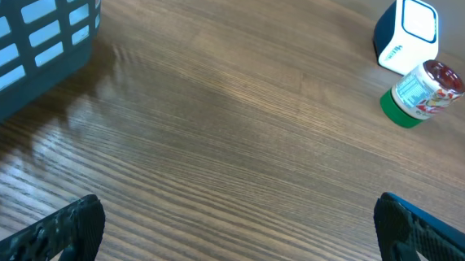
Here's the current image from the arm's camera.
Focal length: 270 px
For my lab report, what is the width of the jar at pixel (429,89), in metres? Answer in JSON.
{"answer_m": 0.066}
How far is the jar at pixel (429,89) from me, looking through this camera, in metres? Answer in JSON.
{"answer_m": 0.349}
